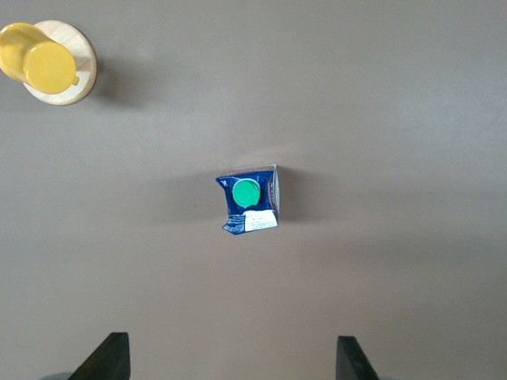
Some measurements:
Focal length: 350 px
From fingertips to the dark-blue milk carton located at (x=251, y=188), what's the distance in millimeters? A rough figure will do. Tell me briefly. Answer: The gap is 264 mm.
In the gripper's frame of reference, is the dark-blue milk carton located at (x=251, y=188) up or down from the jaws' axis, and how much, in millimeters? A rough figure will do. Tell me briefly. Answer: It's 79 mm up.
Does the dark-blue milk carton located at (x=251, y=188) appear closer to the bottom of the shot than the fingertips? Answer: No.
